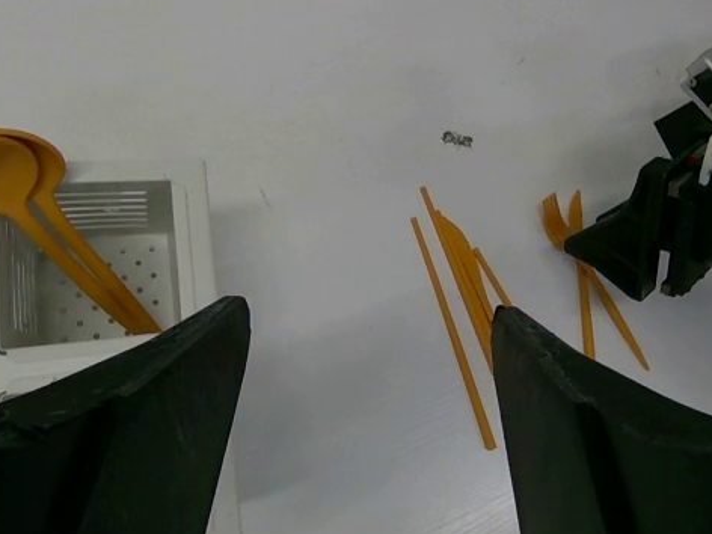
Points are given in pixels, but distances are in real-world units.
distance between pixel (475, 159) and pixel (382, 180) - 9.0 cm.
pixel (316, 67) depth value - 47.5 cm.
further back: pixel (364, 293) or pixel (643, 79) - Pixel (643, 79).
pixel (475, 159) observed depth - 50.1 cm.
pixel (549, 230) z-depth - 50.7 cm.
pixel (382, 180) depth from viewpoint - 47.1 cm.
